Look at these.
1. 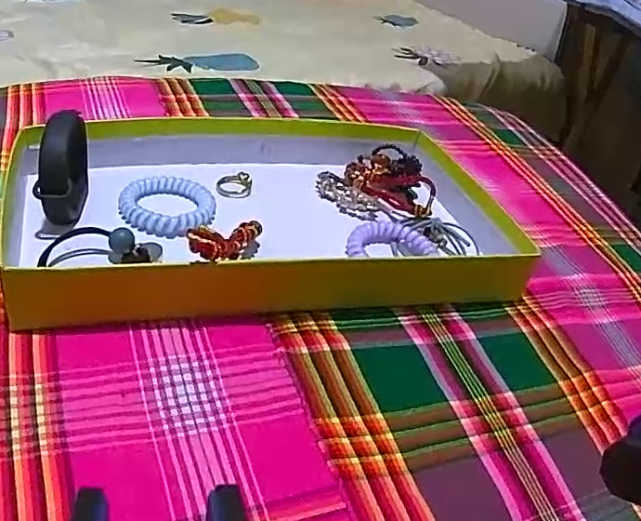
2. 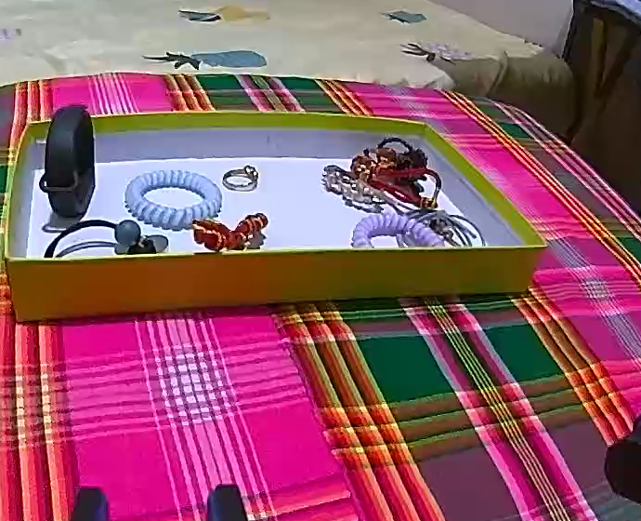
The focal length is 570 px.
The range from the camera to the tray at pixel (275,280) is 10 in.
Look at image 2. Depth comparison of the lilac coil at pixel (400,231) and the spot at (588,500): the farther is the lilac coil at pixel (400,231).
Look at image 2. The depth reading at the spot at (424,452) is 9 in.
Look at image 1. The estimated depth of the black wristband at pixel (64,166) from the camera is 10 in.
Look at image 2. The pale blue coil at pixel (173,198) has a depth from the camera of 13 in.
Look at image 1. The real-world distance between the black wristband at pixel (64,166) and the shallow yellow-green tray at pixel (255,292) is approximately 4 in.
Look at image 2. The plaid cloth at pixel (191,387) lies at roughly 9 in from the camera.
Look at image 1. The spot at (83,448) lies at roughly 7 in from the camera.
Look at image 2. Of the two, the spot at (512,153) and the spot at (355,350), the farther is the spot at (512,153).
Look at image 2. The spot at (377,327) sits 11 in from the camera.
